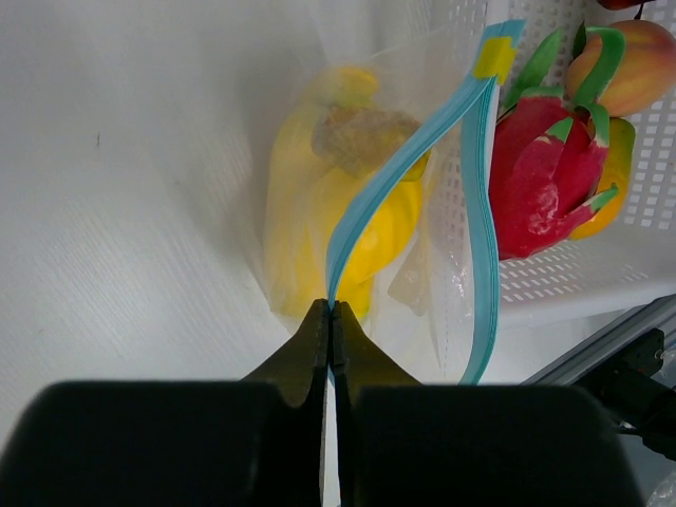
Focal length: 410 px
**which is nearer, point (63, 72) or point (512, 220)**
Point (63, 72)

**what is distance between point (185, 339) and point (246, 348)
A rough figure will do. Spell it out.**
Five centimetres

**Checking: how far is point (76, 290) from my camera right now? A rough figure will do. Spell it out.**
Twenty-seven centimetres

**How far from the camera would you say point (310, 327) is? A rough figure will do. Spell it out.**
Eleven centimetres

**Say the depth of point (185, 339). A rough figure will do. Spell it out.**
Thirty-one centimetres

**Can you tell how far point (501, 169) is from the camera? A rough figure will do. Spell it out.**
Twenty-nine centimetres

**How far from the camera would you say point (246, 348) is? A rough figure will do. Spell it out.**
Thirty-three centimetres

**How far is it from point (512, 220) over to point (63, 72)? A rough figure will do. Spell it out.**
Thirty centimetres

